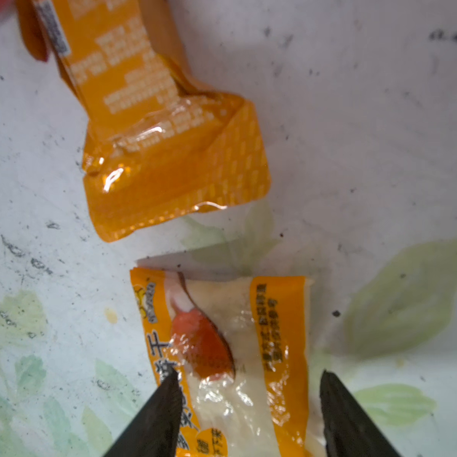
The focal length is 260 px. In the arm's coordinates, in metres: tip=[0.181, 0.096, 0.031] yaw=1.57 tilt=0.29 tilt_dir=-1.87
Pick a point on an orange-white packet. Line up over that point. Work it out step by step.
Orange-white packet: at (228, 337)
Going straight down, the gripper lands at: (247, 388)
Offset right in the image: about -0.008 m
Offset up in the image: about 0.017 m
Image right, in the arm's axes = (cos(yaw), sin(yaw)) = (cos(1.57), sin(1.57)) = (0.001, 1.000)
Image up, in the arm's axes = (-sin(yaw), cos(yaw)) = (-1.000, 0.001)
Move = offset right * image right + offset up * image up = -0.008 * (0.001, 1.000) + 0.017 * (-1.000, 0.001) = (-0.017, -0.008) m
New position = tip + move = (0.181, 0.096) + (-0.017, -0.008) = (0.164, 0.088) m
Distance to move = sqrt((-0.017)^2 + (-0.008)^2) = 0.019 m
Lined up already (within 0.02 m)? 0.019 < 0.02, so yes
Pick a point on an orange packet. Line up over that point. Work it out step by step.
Orange packet: at (160, 139)
Going straight down, the gripper lands at: (247, 388)
Offset right in the image: about -0.028 m
Offset up in the image: about 0.080 m
Image right, in the arm's axes = (cos(yaw), sin(yaw)) = (cos(1.57), sin(1.57)) = (0.001, 1.000)
Image up, in the arm's axes = (-sin(yaw), cos(yaw)) = (-1.000, 0.001)
Move = offset right * image right + offset up * image up = -0.028 * (0.001, 1.000) + 0.080 * (-1.000, 0.001) = (-0.080, -0.028) m
New position = tip + move = (0.181, 0.096) + (-0.080, -0.028) = (0.101, 0.068) m
Distance to move = sqrt((-0.080)^2 + (-0.028)^2) = 0.085 m
Lined up already (within 0.02 m)? 0.085 >= 0.02, so no
